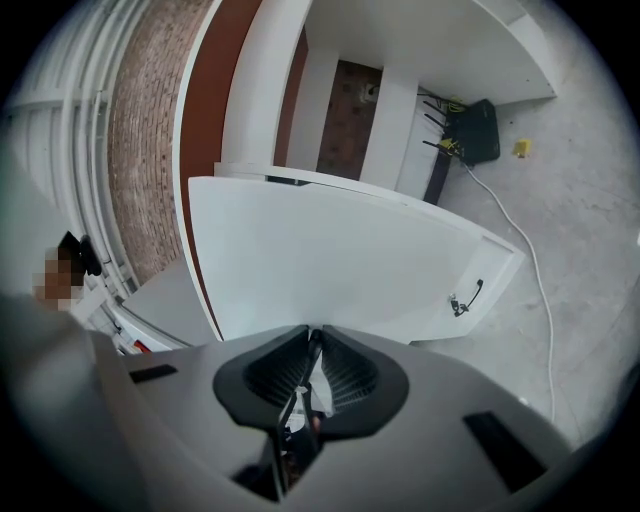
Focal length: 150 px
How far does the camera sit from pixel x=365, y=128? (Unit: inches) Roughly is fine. 21 in
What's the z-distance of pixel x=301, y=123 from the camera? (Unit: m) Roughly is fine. 0.47 m
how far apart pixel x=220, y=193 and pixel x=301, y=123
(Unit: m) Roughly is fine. 0.61 m
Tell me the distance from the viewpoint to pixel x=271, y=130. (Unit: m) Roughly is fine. 0.16 m
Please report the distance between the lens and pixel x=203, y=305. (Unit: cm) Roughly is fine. 21 cm
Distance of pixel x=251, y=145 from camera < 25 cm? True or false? True
